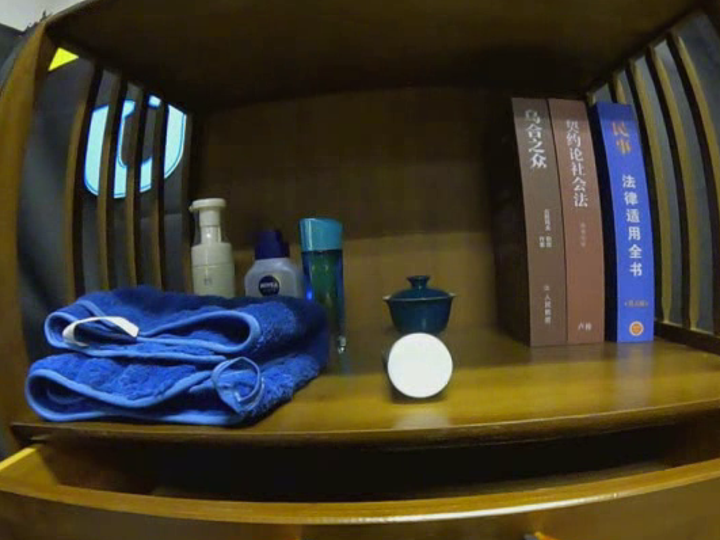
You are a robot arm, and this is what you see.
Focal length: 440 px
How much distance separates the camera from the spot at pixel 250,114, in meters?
The camera is 0.593 meters from the spot at pixel 250,114.

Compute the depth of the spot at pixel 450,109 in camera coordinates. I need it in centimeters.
The depth is 56.3 centimeters.

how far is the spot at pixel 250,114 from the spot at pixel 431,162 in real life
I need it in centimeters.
Looks like 26.7 centimeters.

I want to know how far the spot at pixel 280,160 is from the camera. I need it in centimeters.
It's about 59.9 centimeters away.

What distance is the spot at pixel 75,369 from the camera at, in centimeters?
23.5 centimeters or so.

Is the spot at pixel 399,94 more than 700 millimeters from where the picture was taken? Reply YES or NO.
NO.

